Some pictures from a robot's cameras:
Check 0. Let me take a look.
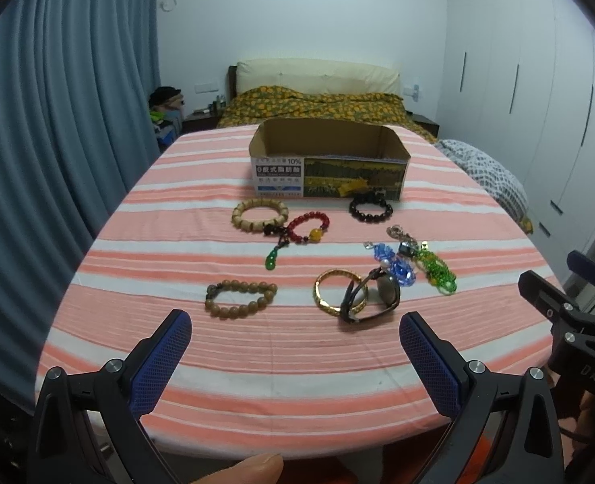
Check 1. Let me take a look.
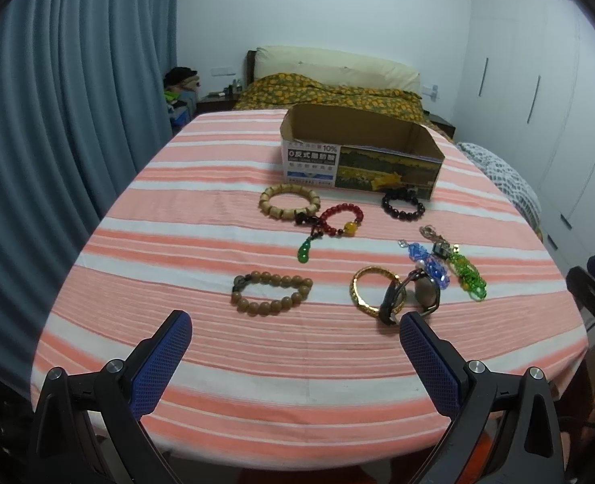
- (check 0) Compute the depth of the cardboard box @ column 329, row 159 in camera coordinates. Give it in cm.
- Approximately 39.3cm.
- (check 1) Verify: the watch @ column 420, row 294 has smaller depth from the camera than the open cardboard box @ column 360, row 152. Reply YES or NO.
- YES.
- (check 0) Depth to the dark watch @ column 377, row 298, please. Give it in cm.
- I'd say 28.5cm.
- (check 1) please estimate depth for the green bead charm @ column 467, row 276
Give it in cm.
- It's 27.9cm away.
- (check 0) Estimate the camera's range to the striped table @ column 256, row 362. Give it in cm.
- Depth: 22.6cm.
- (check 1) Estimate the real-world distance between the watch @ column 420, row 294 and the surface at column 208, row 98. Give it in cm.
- Around 261.2cm, point to point.
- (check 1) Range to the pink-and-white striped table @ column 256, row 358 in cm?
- The pink-and-white striped table @ column 256, row 358 sits about 20.9cm away.
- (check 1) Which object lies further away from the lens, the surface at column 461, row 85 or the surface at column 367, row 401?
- The surface at column 461, row 85 is the more distant one.
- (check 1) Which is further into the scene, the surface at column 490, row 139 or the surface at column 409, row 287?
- The surface at column 490, row 139, I'd say.
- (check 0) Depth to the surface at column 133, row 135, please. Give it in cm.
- It's about 145.3cm away.
